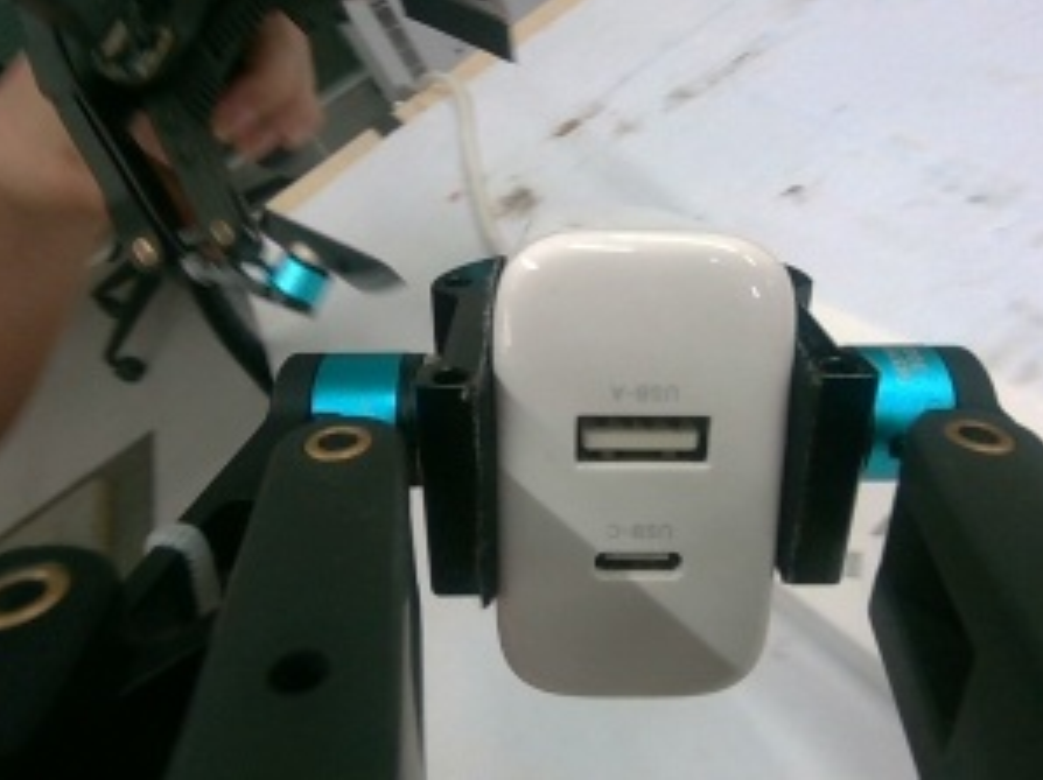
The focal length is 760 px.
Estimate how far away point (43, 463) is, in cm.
178.1
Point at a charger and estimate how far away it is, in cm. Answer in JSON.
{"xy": [638, 456], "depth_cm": 9.1}
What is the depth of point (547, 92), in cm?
49.9
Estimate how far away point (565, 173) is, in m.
0.429
